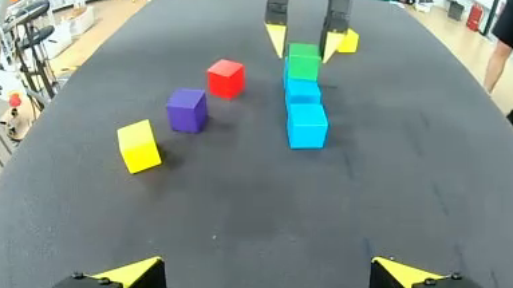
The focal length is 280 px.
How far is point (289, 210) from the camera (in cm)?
21.3
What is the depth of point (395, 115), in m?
0.302
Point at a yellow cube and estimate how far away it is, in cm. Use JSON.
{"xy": [137, 139], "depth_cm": 21.2}
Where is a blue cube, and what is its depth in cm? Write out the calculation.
Location: (306, 118)
Opposite edges: (308, 103), (308, 148)
Apparent size = 148 − 103 = 45 px
True size ≈ 4.0 cm
Depth = focal length × true size ÷ apparent size = 280 × 4.0 ÷ 45 = 24.9 cm
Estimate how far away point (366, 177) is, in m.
0.239
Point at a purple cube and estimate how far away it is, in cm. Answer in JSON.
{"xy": [186, 105], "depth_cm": 24.4}
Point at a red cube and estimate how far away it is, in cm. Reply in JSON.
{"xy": [225, 75], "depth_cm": 28.2}
